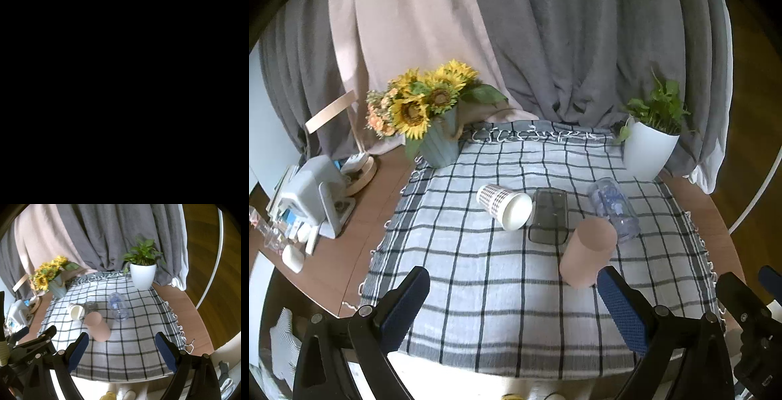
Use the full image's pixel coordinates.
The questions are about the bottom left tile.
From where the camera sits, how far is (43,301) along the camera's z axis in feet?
1.771

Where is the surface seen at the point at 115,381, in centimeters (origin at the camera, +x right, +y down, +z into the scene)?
(-1.9, 24.0, 22.3)

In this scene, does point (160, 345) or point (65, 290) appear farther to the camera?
point (65, 290)

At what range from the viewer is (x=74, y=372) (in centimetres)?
23.9

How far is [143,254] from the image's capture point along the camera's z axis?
0.349 metres

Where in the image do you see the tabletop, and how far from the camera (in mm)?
(188, 312), 371 mm

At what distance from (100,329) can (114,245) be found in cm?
42.5

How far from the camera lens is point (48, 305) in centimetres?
50.0

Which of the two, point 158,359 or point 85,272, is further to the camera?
point 85,272

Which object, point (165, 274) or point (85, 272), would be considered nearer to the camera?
point (165, 274)

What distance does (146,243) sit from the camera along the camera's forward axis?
360 mm

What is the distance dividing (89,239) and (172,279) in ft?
1.767

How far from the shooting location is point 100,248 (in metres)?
0.457

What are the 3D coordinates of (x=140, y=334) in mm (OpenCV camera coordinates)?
(72, 105, 331)

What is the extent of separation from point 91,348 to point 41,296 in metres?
0.711

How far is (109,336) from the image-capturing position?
0.335 metres

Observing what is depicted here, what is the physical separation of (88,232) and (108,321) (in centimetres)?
48.3

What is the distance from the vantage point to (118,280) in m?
0.578
